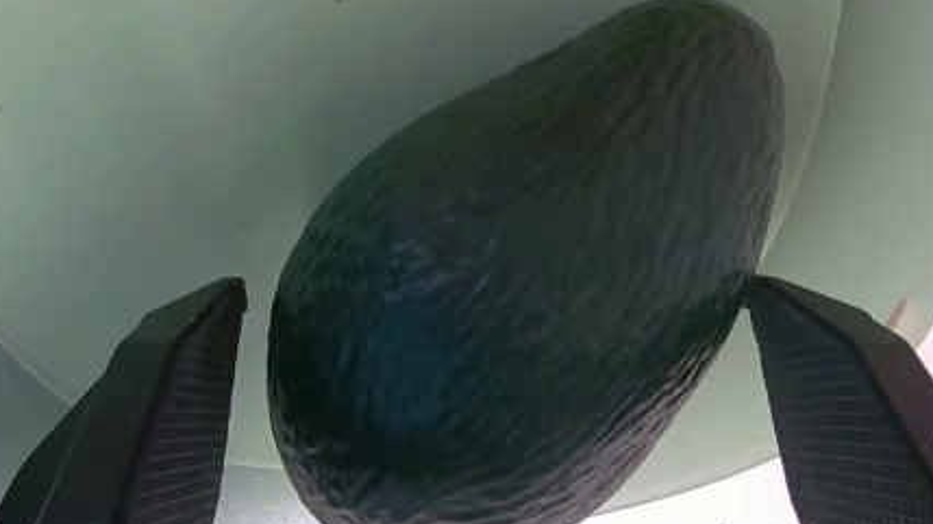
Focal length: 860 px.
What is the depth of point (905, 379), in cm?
9.3
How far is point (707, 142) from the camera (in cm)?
11.2
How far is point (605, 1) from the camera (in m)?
0.14
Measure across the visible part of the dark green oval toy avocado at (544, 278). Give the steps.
Real size ~ 5.6 cm
Edge pixels: (370, 155), (697, 386)
Apparent size = sqrt((697 - 370)**2 + (386 - 155)**2) = 400 px
